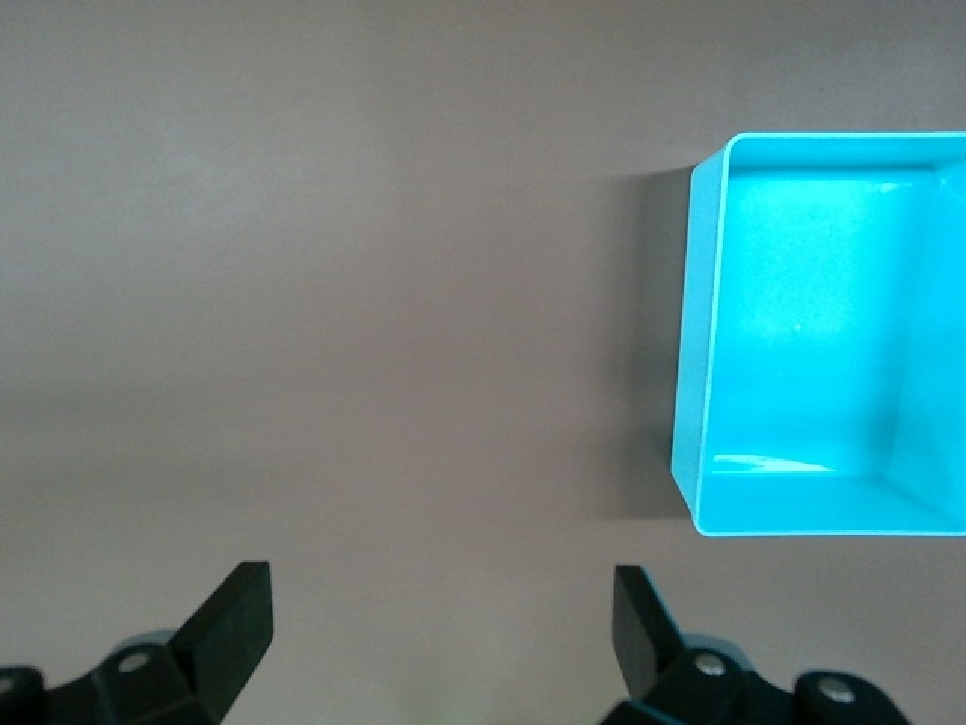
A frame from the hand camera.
**Is the teal bin @ [699, 348] leftward or rightward of the gripper? Format: JSON**
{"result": "right"}

**Project the fingertip-to-teal bin @ [699, 348] vector onto the approach axis: how long is it (mm)? Format: JSON**
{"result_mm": 288}

